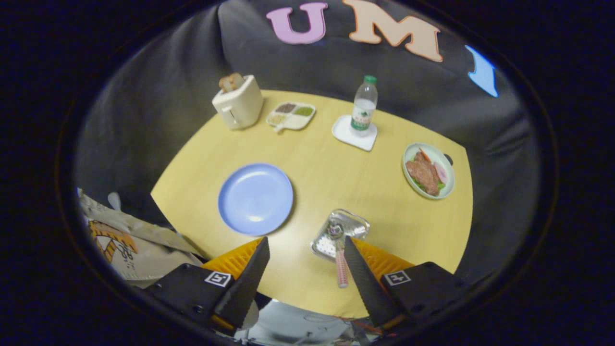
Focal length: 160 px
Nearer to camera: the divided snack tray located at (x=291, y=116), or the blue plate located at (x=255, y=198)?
The blue plate
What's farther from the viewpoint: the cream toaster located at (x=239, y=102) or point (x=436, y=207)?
The cream toaster located at (x=239, y=102)
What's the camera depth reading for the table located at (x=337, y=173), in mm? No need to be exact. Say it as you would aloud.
Four hundred nine millimetres
